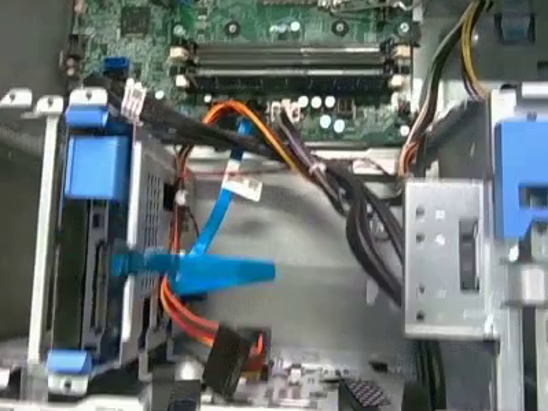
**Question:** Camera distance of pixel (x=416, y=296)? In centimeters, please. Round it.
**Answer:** 22

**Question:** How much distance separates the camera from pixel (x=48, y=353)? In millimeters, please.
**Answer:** 221

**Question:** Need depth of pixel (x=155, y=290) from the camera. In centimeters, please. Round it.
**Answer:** 29

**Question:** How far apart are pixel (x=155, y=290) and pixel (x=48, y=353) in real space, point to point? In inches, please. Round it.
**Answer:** 3

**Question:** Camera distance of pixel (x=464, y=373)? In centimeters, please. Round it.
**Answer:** 24

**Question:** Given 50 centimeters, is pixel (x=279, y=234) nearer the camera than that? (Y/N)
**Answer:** Y.

